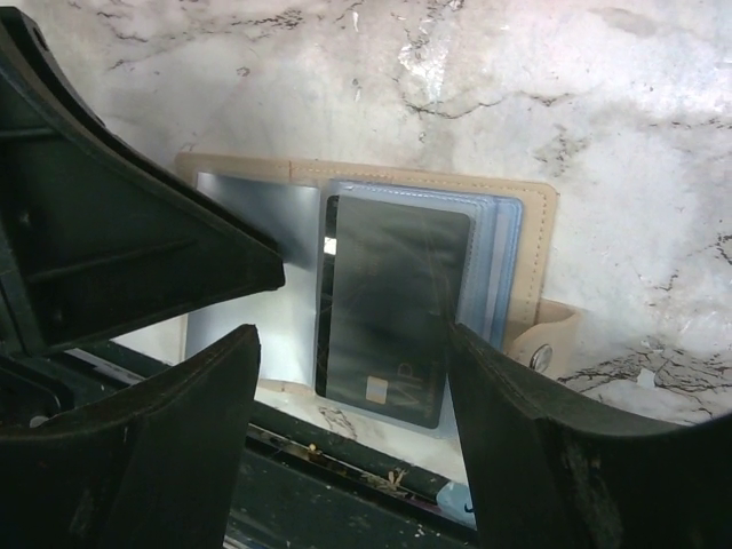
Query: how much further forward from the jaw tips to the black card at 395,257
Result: I'd say 3.1 cm.
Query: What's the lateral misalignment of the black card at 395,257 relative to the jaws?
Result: From here, 1.6 cm right.
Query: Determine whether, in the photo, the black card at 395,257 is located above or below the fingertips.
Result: The black card at 395,257 appears above the fingertips in the photo.
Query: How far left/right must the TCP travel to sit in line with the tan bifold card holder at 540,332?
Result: Maybe 6.6 cm right.
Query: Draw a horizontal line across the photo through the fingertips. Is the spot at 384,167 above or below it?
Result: The spot at 384,167 appears above the fingertips in the photo.
